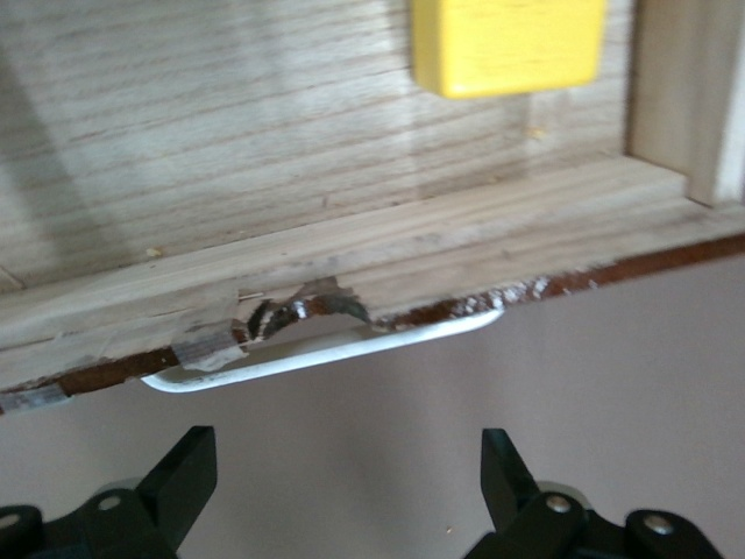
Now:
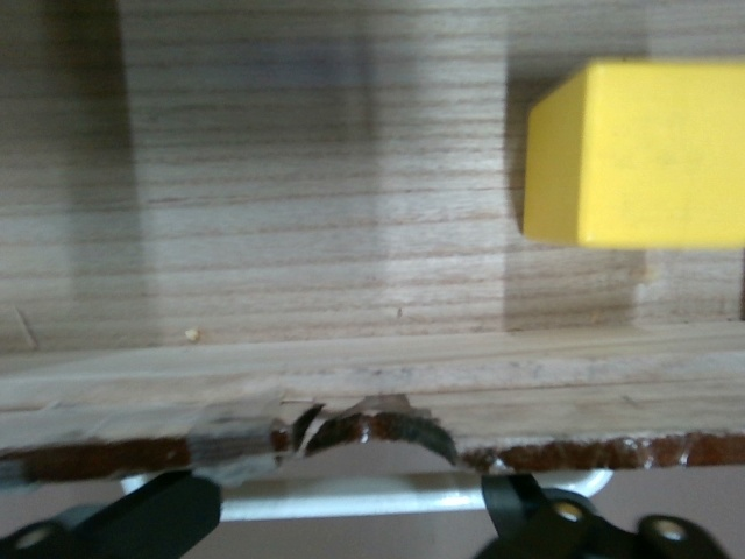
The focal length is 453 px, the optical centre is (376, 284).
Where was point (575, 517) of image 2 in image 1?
on the gripper
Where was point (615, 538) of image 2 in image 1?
on the gripper
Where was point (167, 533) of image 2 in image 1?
on the gripper
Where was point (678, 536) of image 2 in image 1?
on the gripper
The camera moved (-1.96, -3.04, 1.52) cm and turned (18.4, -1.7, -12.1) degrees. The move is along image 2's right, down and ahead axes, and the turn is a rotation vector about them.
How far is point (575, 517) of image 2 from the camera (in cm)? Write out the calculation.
In image 1: it moves with the camera, so can't triangulate
Depth by eye ~ 10.2 cm
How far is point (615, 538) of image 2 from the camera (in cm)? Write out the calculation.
In image 1: it moves with the camera, so can't triangulate
Depth by eye ~ 10.1 cm
